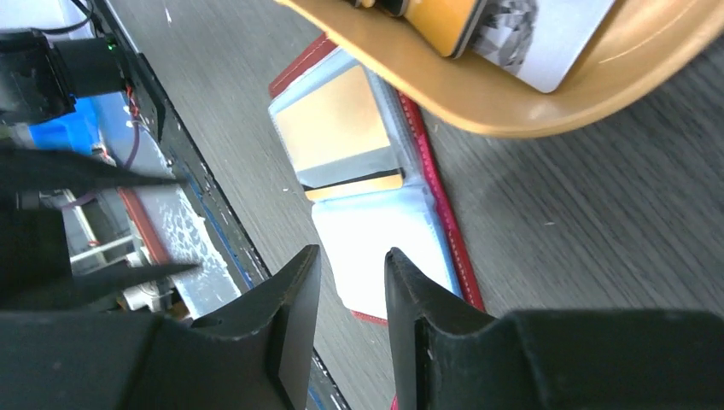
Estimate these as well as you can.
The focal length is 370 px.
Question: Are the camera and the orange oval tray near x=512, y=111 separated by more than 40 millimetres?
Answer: Yes

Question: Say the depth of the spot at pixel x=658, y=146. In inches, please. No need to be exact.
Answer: 4 inches

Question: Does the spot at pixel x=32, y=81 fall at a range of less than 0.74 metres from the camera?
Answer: Yes

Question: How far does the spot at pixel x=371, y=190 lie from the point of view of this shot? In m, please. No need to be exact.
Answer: 0.18 metres

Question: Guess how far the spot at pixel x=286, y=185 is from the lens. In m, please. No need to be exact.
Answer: 0.26 metres

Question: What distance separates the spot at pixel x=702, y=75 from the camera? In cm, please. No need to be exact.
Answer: 9 centimetres

